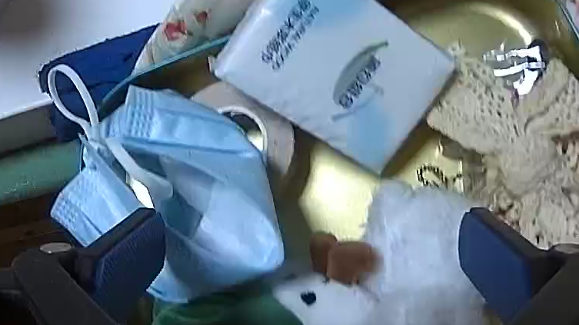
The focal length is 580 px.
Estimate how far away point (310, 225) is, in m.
0.219
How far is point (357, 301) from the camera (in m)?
0.162
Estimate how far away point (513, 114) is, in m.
0.201
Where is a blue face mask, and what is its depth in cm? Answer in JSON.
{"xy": [194, 183], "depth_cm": 16.6}
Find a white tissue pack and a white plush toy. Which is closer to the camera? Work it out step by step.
White tissue pack: pixel (333, 61), depth ~ 18.8 cm
White plush toy: pixel (401, 290), depth ~ 16.0 cm
Comparison: 16.0 < 18.8
Closer: white plush toy
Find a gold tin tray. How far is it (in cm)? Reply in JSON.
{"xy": [564, 2], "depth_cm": 22.1}
